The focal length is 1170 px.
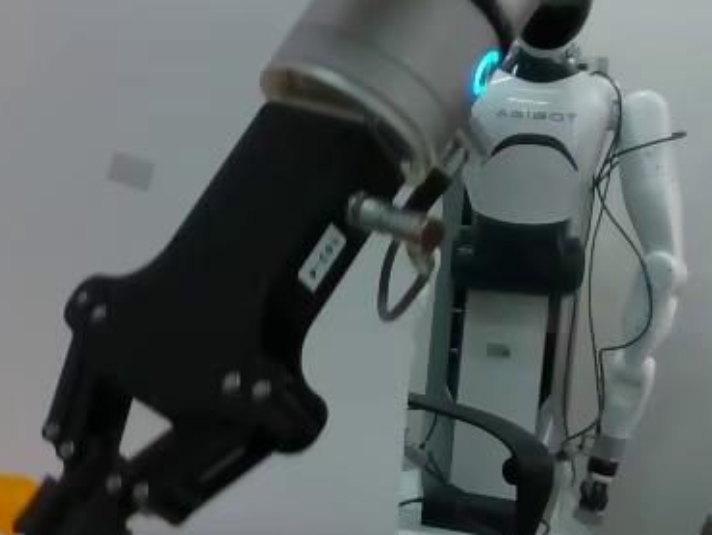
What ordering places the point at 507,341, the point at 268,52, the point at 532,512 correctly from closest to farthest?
the point at 268,52 → the point at 532,512 → the point at 507,341

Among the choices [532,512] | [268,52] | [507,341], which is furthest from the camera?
[507,341]

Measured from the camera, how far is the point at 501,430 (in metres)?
1.528

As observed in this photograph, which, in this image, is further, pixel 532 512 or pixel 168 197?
pixel 532 512

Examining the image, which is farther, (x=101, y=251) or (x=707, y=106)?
(x=707, y=106)

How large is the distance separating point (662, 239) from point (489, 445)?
0.599m

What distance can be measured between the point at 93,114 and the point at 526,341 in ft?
5.925

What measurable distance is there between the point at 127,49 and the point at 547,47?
5.069 ft

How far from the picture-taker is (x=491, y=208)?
7.928 feet

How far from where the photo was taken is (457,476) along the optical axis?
2.611 m

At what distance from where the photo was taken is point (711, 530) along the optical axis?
2.475m

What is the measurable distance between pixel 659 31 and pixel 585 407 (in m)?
0.855

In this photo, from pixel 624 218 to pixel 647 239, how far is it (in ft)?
1.062

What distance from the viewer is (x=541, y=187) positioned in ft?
7.723

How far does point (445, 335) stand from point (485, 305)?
0.142m

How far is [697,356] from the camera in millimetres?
2855

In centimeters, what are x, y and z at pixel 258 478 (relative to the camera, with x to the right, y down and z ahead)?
(-6.8, 14.9, 81.9)

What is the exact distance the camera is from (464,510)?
2.476 m

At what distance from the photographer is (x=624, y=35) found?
272.5 cm

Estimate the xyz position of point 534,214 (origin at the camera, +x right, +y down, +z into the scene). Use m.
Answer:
(0.351, -0.104, 2.374)

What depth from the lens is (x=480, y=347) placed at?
8.397ft

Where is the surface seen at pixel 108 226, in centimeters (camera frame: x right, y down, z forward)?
(-17.2, -2.9, 80.7)

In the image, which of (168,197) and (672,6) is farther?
(672,6)
